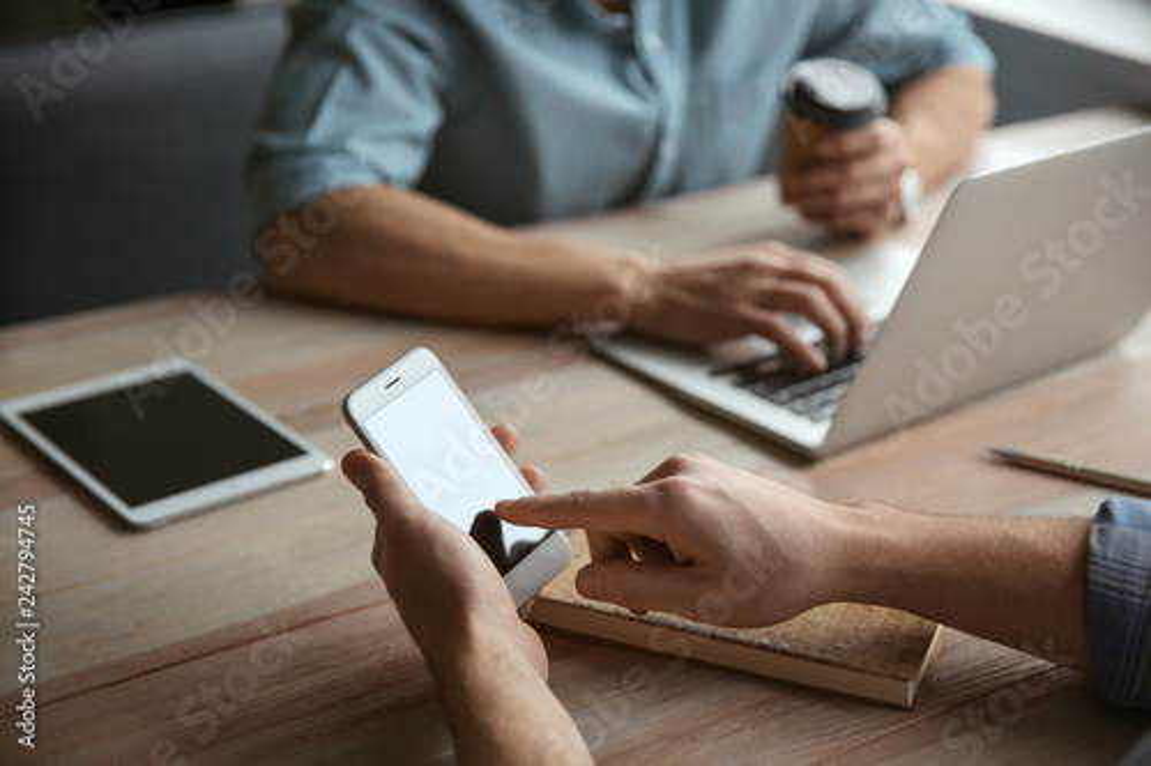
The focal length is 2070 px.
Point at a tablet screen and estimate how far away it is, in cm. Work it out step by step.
Pixel: (159, 438)
Edges: (24, 417), (302, 452)
Apparent size = √((302 − 24)² + (452 − 417)²) = 280 px
True size ≈ 17.0 cm
Depth = focal length × true size ÷ apparent size = 2070 × 17.0 ÷ 280 = 125.7 cm
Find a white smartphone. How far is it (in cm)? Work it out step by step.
Pixel: (454, 465)
Edges: (378, 373), (549, 580)
Apparent size = √((549 − 378)² + (580 − 373)²) = 268 px
True size ≈ 14.1 cm
Depth = focal length × true size ÷ apparent size = 2070 × 14.1 ÷ 268 = 108.9 cm
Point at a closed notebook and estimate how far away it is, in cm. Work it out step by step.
Pixel: (763, 652)
Edges: (532, 606), (928, 665)
Apparent size = √((928 − 532)² + (665 − 606)²) = 400 px
True size ≈ 20.6 cm
Depth = focal length × true size ÷ apparent size = 2070 × 20.6 ÷ 400 = 106.6 cm
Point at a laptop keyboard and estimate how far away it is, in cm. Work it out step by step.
Pixel: (795, 383)
Edges: (712, 373), (848, 385)
Apparent size = √((848 − 712)² + (385 − 373)²) = 137 px
True size ≈ 8.7 cm
Depth = focal length × true size ÷ apparent size = 2070 × 8.7 ÷ 137 = 131.5 cm
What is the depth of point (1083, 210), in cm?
124.3
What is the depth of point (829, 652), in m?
1.056
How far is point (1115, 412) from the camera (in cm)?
131.1
